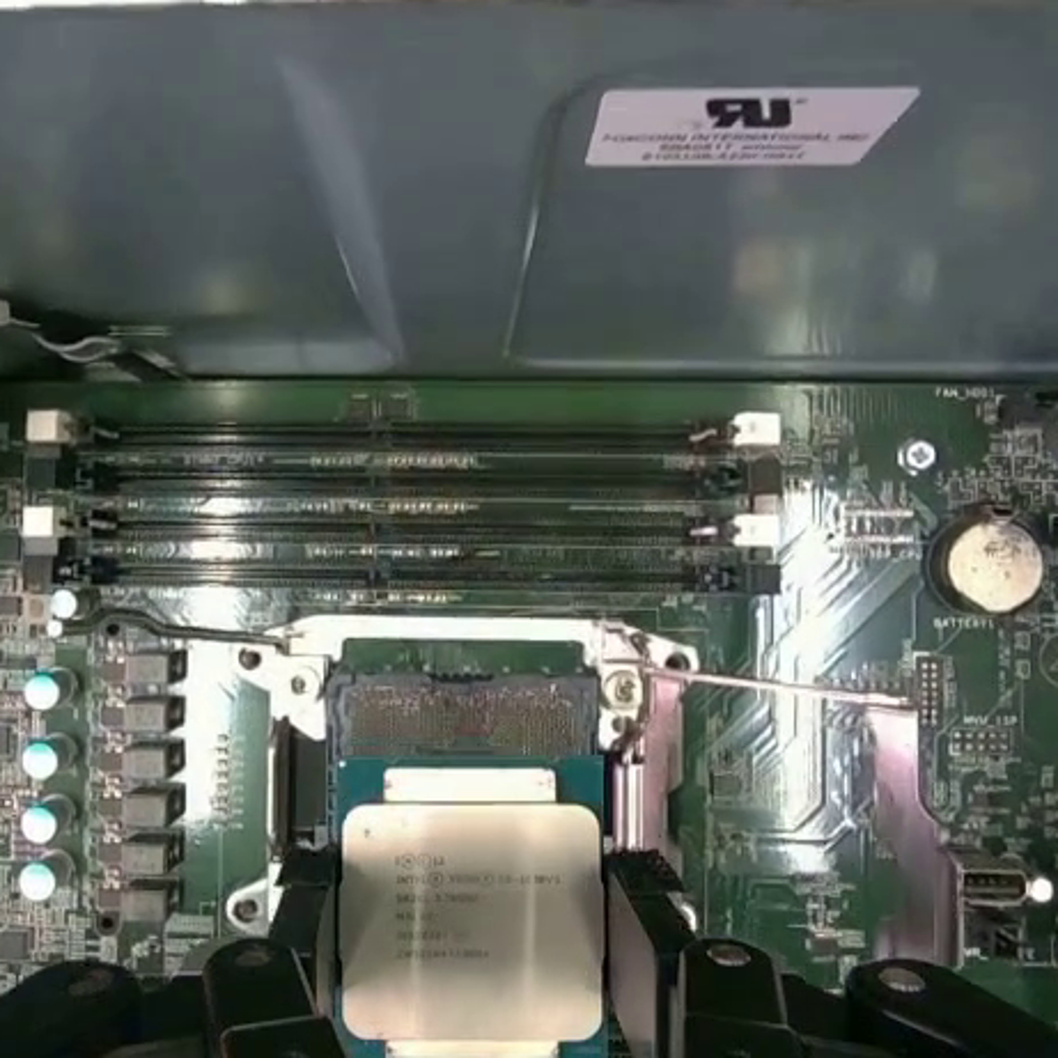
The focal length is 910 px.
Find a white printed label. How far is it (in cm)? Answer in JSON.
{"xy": [646, 125], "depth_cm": 9.4}
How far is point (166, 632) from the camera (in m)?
0.206
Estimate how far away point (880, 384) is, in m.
0.202
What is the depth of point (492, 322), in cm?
16.9
